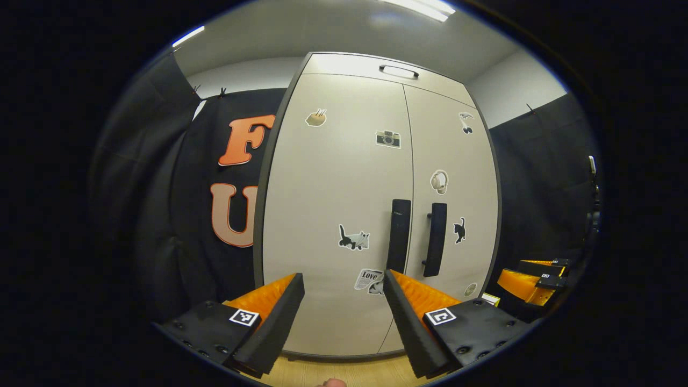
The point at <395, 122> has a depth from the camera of 0.322 meters.
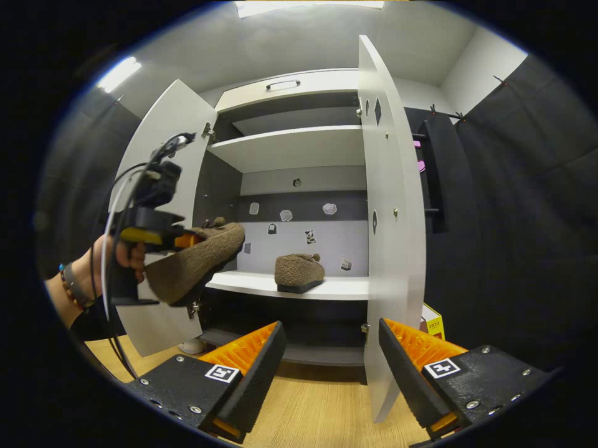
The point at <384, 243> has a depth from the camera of 0.232 meters.
